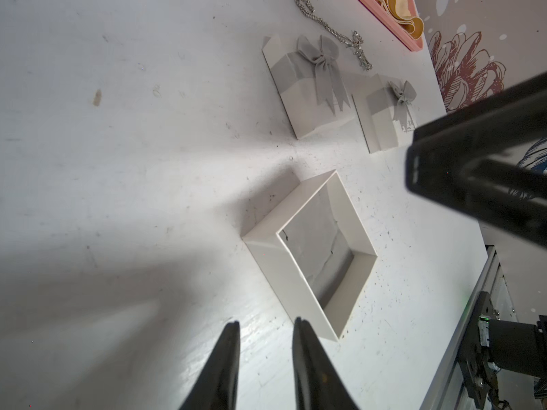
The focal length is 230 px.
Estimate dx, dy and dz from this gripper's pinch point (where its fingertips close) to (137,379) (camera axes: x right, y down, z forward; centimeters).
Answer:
(-5.5, 2.1, 0.2)

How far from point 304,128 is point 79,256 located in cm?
15.8

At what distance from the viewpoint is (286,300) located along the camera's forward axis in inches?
5.73

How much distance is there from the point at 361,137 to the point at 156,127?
0.720 ft

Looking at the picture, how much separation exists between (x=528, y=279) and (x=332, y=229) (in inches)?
27.15

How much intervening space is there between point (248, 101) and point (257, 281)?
0.12 metres

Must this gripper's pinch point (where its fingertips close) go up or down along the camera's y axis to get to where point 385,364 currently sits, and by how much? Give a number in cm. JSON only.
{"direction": "down", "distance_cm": 8.6}

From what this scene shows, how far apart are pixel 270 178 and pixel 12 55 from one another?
134mm

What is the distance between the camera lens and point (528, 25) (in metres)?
0.48

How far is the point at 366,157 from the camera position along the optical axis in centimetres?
26.2

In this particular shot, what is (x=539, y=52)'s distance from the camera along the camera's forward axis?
1.564 feet

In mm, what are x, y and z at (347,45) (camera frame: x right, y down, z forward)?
(90, -182, 280)

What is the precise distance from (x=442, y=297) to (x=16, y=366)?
41.1 cm

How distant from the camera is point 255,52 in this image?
18.0 centimetres

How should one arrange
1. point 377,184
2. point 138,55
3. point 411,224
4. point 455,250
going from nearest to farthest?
point 138,55 < point 377,184 < point 411,224 < point 455,250

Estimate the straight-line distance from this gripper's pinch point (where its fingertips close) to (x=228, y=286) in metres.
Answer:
0.04

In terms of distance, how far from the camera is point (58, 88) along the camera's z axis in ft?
0.32

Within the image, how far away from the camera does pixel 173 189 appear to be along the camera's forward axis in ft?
0.40

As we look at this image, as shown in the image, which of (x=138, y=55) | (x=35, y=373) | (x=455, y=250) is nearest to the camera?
(x=35, y=373)

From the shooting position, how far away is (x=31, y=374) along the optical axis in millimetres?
79

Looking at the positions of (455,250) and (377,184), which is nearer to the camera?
(377,184)

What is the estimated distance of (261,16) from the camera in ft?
0.63

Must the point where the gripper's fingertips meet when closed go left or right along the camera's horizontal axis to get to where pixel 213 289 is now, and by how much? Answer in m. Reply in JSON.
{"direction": "left", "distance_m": 0.030}

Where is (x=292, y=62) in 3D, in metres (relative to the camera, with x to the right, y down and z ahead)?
(0.014, -0.102, 0.174)

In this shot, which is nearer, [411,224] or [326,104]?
[326,104]

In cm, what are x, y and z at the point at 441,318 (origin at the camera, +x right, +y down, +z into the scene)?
(22.2, 14.0, 31.5)
